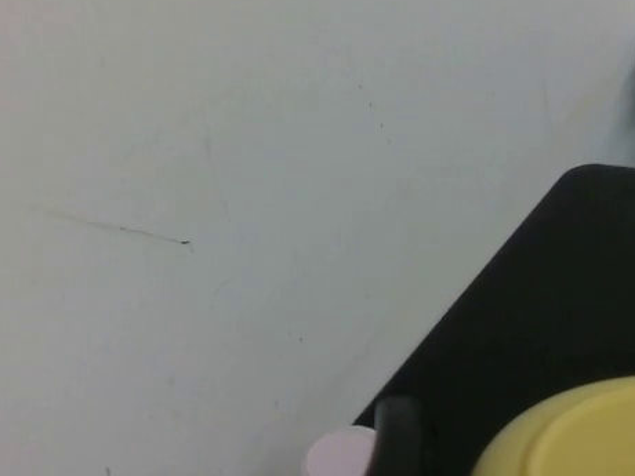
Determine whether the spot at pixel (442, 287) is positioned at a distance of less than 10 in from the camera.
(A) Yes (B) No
(B)
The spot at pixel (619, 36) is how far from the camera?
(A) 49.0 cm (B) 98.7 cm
(B)
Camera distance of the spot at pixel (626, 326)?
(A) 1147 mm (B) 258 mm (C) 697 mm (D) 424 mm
(C)
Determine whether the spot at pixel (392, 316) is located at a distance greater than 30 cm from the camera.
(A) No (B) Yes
(B)
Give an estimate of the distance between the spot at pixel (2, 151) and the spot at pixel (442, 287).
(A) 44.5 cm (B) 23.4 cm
(A)
